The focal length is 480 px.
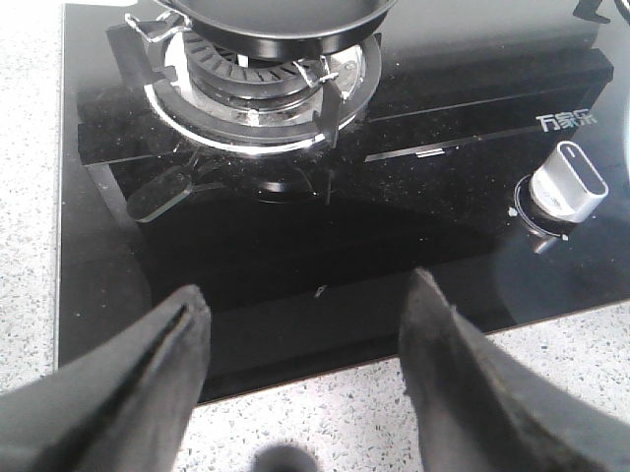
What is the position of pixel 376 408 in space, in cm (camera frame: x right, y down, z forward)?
(3.2, 10.3, 25.6)

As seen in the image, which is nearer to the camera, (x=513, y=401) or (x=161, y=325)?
(x=513, y=401)

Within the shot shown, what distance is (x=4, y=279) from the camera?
284 mm

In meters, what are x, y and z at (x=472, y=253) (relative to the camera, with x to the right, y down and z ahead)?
(0.098, 0.025, 0.305)

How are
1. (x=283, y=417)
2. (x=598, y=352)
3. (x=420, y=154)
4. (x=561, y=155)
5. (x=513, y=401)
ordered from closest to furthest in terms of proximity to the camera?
(x=513, y=401) < (x=283, y=417) < (x=598, y=352) < (x=561, y=155) < (x=420, y=154)

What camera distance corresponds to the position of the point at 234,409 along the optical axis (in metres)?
0.253

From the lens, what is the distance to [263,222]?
30.9cm

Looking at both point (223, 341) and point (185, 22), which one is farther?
point (185, 22)

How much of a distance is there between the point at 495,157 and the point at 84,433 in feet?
1.094

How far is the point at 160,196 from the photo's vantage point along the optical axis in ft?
1.037

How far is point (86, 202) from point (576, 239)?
31.6 centimetres

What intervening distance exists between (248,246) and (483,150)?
0.600 feet

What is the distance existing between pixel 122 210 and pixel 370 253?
6.29 inches

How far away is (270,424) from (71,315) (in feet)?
0.415

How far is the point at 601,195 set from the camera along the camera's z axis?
28.5 cm

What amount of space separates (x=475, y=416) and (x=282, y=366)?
195 millimetres

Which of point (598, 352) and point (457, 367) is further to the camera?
point (598, 352)

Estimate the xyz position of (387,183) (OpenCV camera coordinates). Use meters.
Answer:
(0.049, -0.021, 0.330)

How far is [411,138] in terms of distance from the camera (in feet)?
1.160

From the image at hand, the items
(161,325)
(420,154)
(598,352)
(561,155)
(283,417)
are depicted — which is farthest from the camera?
(420,154)

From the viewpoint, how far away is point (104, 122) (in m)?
0.348

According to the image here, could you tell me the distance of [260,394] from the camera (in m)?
0.256

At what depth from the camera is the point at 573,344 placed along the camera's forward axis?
279 millimetres
